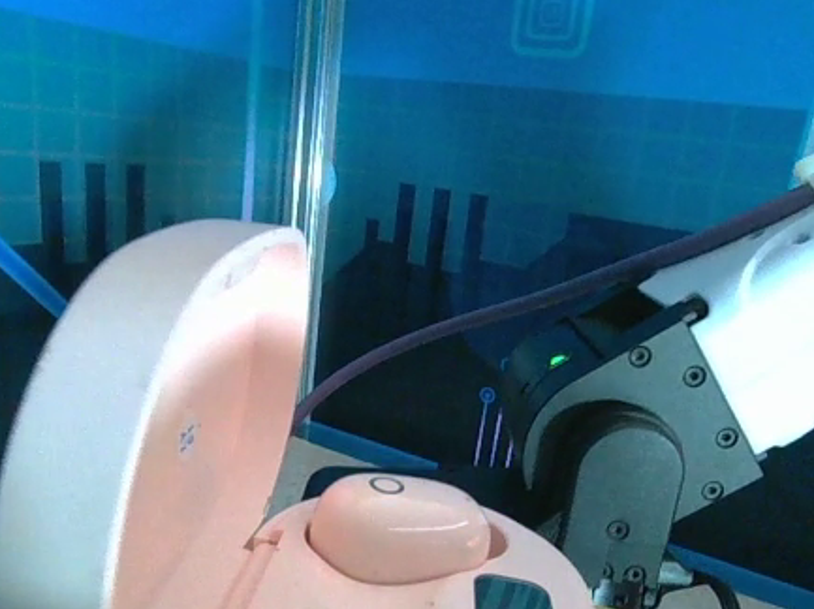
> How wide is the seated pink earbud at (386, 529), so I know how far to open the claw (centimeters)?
2.1 cm
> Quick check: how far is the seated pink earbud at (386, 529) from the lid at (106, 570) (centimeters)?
4.0 cm
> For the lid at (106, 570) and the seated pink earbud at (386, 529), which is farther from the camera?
the seated pink earbud
